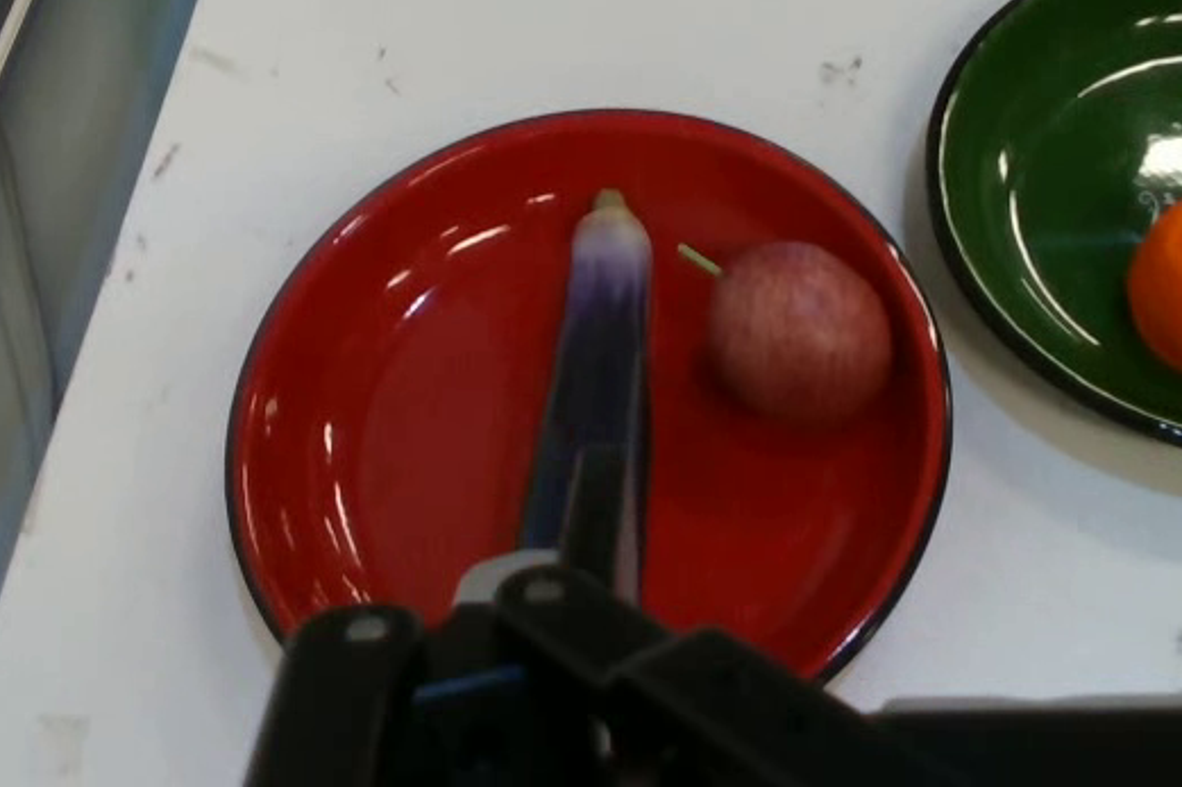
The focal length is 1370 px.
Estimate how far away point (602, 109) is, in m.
0.525
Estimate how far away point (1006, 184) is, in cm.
52.6
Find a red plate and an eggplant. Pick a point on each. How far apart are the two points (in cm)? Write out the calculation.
Red plate: pixel (382, 425), depth: about 49.8 cm
Eggplant: pixel (595, 382), depth: about 46.0 cm
Difference in the image plane: about 8.2 cm
Depth difference = 49.8 - 46.0 = 3.8 cm
Straight-line distance = sqrt(difference in the image plane^2 + depth difference^2) = sqrt(8.2^2 + 3.8^2) = 9.0 cm
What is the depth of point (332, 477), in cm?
48.5
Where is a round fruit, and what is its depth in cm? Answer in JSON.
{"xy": [799, 332], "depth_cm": 44.5}
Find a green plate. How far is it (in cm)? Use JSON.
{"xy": [1042, 187], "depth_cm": 52.7}
